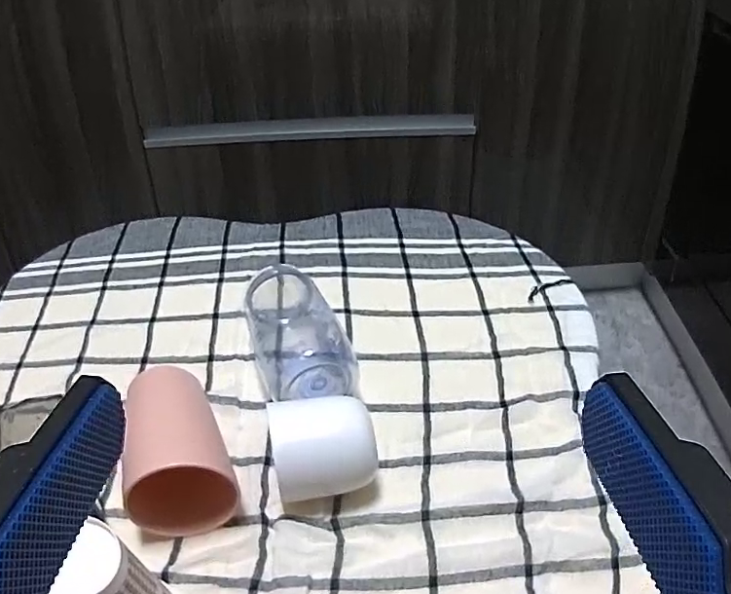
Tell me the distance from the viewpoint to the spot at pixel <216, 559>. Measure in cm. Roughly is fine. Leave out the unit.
35
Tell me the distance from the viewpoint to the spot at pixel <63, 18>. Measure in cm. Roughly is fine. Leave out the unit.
84
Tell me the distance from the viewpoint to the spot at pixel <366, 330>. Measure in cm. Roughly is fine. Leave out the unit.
52
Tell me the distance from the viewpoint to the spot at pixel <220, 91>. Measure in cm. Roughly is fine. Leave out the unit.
95
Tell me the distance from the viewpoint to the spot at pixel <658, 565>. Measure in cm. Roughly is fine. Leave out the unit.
8
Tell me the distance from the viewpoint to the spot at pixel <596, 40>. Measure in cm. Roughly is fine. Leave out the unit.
90
